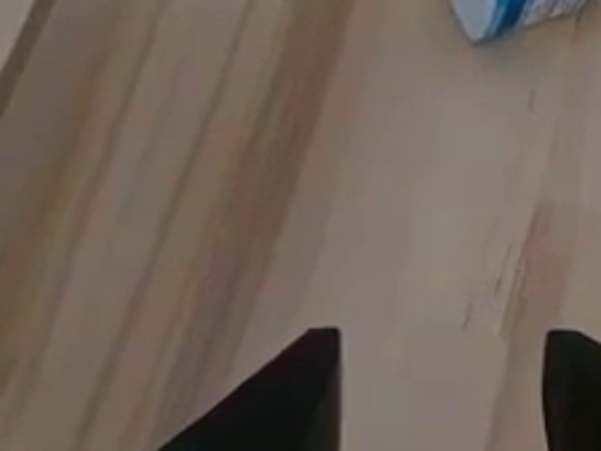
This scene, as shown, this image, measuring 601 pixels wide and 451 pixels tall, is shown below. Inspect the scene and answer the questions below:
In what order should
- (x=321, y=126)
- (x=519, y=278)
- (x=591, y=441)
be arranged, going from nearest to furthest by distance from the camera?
(x=591, y=441) < (x=519, y=278) < (x=321, y=126)

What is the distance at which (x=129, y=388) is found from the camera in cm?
37.6

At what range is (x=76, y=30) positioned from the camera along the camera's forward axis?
0.431 metres

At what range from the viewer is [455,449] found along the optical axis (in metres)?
0.365

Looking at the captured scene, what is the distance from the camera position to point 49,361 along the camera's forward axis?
0.380m

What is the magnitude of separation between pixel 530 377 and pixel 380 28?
0.185m

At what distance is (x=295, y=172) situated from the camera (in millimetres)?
406

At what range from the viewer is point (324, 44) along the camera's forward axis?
1.403 feet

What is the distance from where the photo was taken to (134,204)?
0.402m

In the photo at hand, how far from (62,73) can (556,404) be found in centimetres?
36.6

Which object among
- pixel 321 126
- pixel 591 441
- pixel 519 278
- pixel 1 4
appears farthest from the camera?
pixel 321 126

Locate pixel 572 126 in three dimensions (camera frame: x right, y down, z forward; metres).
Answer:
(0.133, -0.048, 0.412)

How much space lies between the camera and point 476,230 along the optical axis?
1.299ft

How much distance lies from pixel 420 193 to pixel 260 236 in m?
0.077

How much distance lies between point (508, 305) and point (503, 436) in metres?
0.058

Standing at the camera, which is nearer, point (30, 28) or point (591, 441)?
point (591, 441)

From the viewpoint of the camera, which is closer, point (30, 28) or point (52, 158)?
point (30, 28)

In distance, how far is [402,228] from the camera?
1.300ft

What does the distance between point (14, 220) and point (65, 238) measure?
2.5 cm

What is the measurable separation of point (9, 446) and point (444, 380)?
7.27 inches

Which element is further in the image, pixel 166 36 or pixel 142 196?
pixel 166 36

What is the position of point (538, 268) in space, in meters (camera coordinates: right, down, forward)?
(0.110, 0.020, 0.390)

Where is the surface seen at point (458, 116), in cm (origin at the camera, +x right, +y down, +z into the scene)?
(7.7, -5.3, 41.4)
